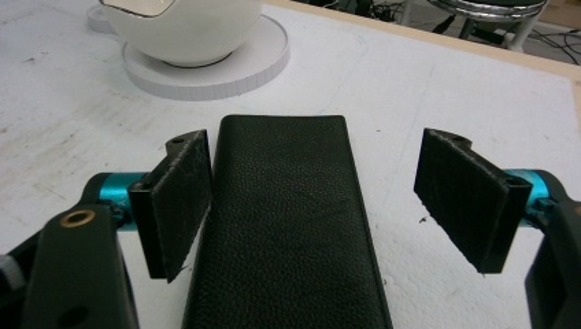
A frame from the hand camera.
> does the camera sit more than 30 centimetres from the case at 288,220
No.
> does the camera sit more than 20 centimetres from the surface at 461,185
No.
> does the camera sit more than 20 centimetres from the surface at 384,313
No.
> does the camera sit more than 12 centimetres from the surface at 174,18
Yes.
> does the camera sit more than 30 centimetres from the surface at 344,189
No.
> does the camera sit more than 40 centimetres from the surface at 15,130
No.
